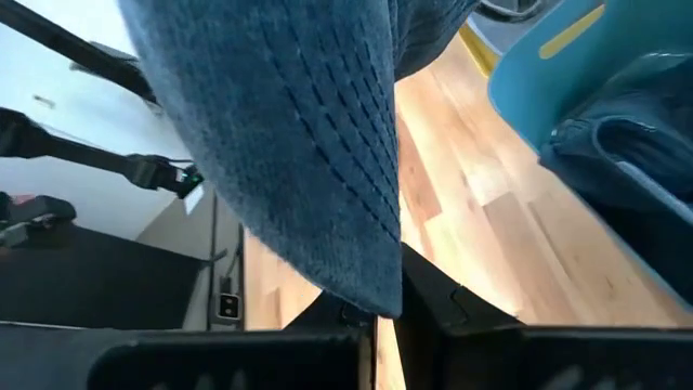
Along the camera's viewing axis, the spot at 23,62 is 240.1 centimetres out.
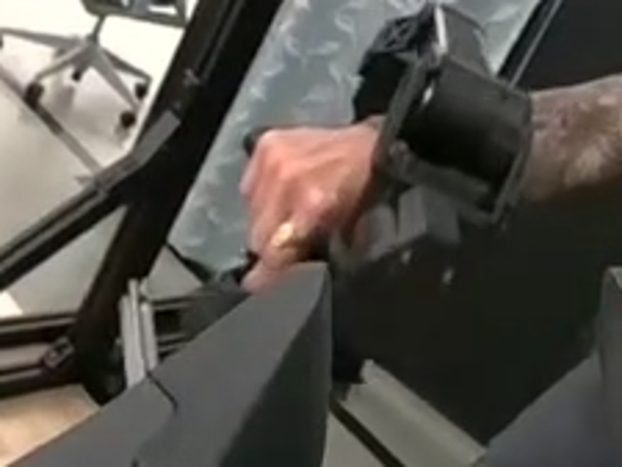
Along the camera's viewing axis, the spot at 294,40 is 262.6 centimetres out.
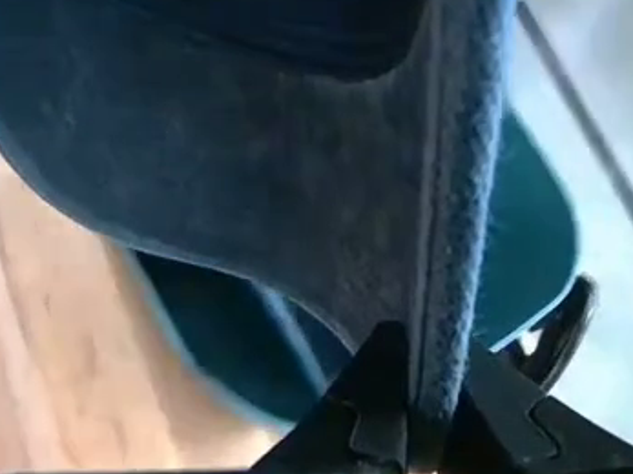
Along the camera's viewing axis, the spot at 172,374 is 30.5 centimetres out.
